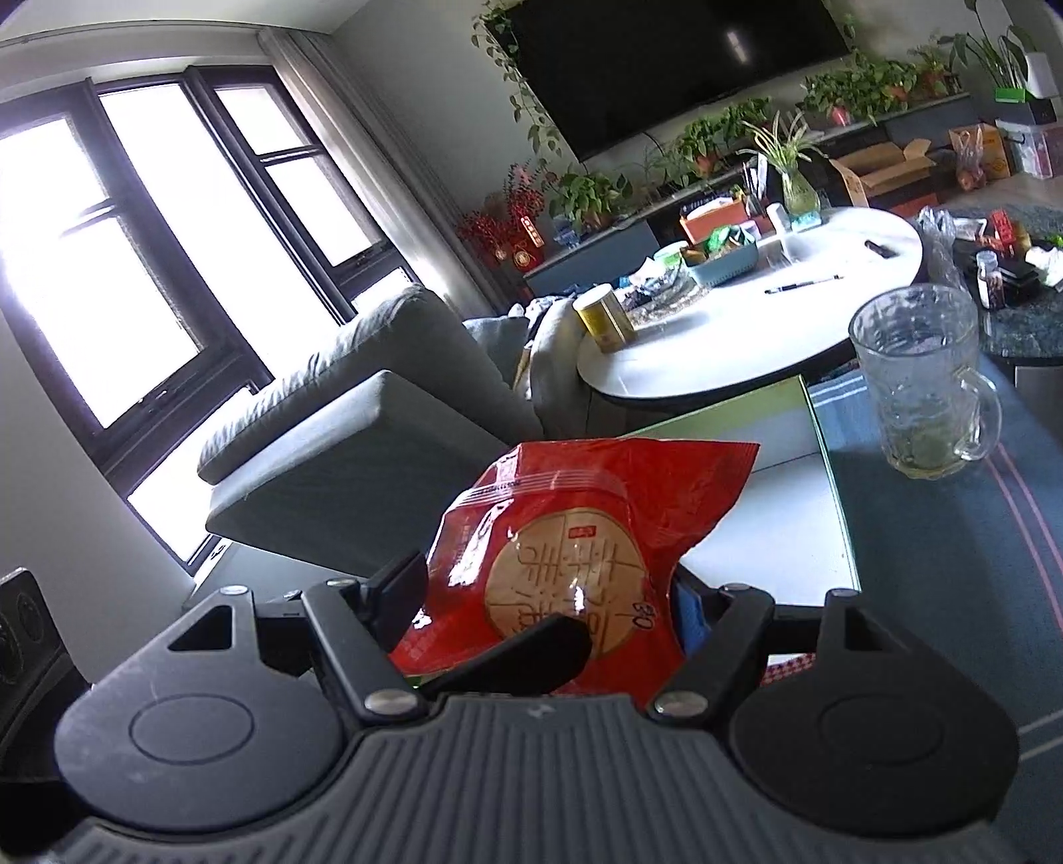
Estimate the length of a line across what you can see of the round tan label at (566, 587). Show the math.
True size ≈ 4.4 cm
Edge pixels: (488, 614), (643, 562)
Size in the image = sqrt((643 - 488)^2 + (614 - 562)^2) = 163 px
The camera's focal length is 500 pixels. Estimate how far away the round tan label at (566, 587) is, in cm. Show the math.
Depth = focal length * true size / size in the image = 500 * 4.4 / 163 = 13.5 cm
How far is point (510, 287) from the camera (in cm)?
244.5
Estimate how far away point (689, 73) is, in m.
1.763
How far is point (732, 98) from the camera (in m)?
1.809
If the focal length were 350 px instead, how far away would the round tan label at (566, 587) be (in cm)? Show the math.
Depth = focal length * true size / size in the image = 350 * 4.4 / 163 = 9.4 cm
